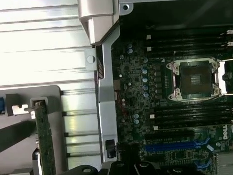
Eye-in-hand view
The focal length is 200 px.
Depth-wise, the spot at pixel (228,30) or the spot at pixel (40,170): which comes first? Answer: the spot at pixel (40,170)
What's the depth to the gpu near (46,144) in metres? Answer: ~0.318 metres
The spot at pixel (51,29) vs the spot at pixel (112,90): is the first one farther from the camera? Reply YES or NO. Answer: YES
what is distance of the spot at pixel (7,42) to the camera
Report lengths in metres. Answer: ~0.370 metres
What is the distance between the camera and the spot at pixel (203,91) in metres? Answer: ~0.354 metres
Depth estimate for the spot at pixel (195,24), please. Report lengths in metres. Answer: ~0.339 metres
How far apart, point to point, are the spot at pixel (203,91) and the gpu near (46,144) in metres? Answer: ~0.285 metres
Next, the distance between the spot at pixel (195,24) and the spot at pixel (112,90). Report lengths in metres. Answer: ~0.218 metres
